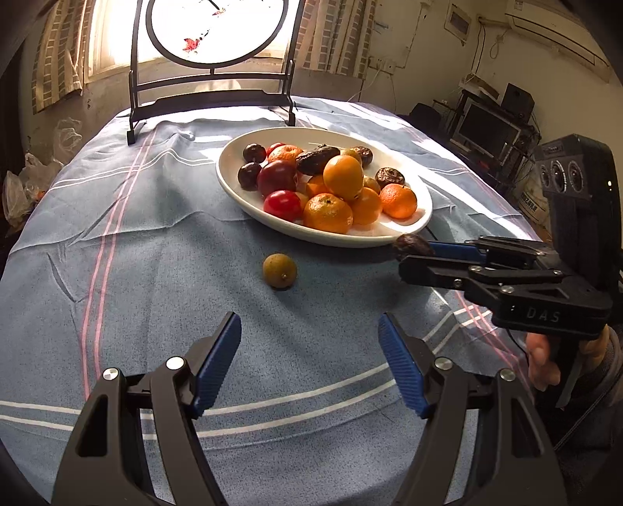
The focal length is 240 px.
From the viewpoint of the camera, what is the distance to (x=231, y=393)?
0.12m

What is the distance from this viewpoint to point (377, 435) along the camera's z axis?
4.36 inches

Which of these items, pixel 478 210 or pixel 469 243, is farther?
pixel 478 210

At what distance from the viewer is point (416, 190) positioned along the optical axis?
0.28 meters

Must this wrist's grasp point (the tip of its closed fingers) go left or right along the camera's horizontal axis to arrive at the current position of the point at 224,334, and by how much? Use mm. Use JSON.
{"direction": "left", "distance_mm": 36}

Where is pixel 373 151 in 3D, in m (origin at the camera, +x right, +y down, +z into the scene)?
(0.102, -0.163, 0.343)

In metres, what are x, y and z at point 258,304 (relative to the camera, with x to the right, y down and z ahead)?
(-0.036, 0.034, 0.164)

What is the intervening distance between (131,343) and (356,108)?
86.7 centimetres

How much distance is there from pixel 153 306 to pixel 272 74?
522 mm

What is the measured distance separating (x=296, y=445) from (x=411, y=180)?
0.32 meters

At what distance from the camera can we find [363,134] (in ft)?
1.66

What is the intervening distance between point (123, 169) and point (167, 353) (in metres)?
0.29

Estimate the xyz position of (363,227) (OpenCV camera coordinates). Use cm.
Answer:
(5.5, -2.8, 23.9)

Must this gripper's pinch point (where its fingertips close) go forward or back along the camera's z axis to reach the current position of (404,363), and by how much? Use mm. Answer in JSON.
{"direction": "back", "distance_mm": 50}

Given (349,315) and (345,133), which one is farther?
(345,133)

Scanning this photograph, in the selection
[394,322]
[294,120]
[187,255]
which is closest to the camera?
[394,322]

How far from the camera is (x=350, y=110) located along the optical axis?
0.67 meters

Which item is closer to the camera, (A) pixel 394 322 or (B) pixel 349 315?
(A) pixel 394 322

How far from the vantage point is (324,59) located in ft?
2.69

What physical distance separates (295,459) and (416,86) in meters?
1.79

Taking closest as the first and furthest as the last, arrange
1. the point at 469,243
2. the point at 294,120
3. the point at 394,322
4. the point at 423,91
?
the point at 394,322 < the point at 469,243 < the point at 294,120 < the point at 423,91

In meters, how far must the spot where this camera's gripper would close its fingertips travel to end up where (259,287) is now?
0.06

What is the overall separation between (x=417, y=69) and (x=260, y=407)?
1783 millimetres

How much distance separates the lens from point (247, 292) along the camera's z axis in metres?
0.17

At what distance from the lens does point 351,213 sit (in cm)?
20.6

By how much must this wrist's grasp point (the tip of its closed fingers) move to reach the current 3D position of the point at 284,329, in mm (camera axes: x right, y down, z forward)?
(-17, 15, 25)

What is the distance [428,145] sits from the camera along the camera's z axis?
549mm
